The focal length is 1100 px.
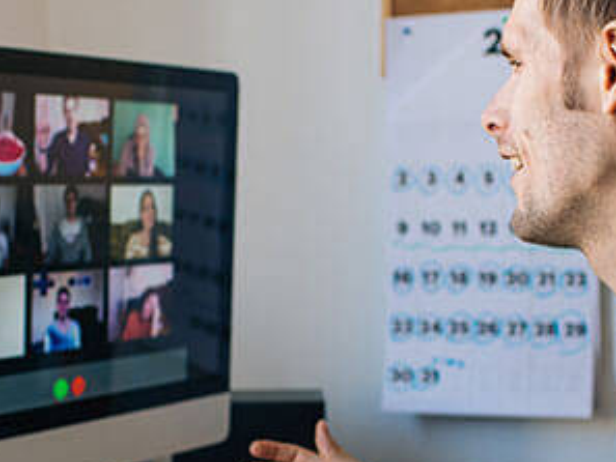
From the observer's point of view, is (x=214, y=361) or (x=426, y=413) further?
(x=426, y=413)

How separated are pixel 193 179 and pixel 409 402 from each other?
0.69 m

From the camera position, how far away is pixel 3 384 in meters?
1.29

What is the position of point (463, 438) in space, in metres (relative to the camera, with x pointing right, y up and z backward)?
(0.29, -0.38, -2.03)

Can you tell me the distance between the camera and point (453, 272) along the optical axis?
6.55ft

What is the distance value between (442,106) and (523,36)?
0.86m

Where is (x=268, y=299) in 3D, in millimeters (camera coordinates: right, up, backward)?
(-76, -132, -2123)

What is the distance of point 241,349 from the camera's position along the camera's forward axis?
7.00ft

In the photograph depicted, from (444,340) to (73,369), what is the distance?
83 centimetres

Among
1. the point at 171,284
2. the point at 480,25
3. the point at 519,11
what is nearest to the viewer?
the point at 519,11

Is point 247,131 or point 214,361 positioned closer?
point 214,361

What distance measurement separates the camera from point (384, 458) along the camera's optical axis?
205 cm

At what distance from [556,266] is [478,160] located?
233 mm

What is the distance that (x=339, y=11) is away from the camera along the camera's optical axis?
207 centimetres

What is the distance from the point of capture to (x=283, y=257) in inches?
83.1

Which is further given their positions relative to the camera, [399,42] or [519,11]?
[399,42]

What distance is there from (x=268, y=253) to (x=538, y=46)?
1.07 meters

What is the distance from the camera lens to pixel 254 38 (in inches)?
83.1

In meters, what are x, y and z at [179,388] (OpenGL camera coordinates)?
(-0.18, -0.22, -1.52)

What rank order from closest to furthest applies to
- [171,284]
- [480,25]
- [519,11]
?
[519,11] < [171,284] < [480,25]

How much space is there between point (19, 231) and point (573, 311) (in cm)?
104

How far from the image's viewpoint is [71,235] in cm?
137

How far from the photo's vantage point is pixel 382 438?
206 cm
